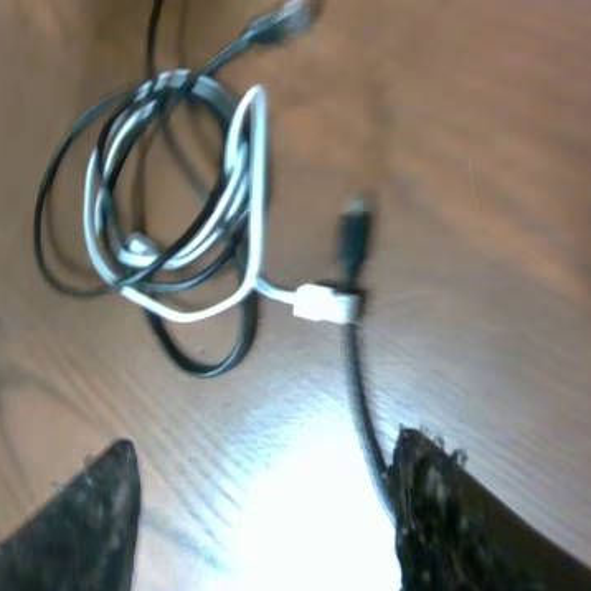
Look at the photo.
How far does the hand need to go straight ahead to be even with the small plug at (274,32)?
0.214 metres more.
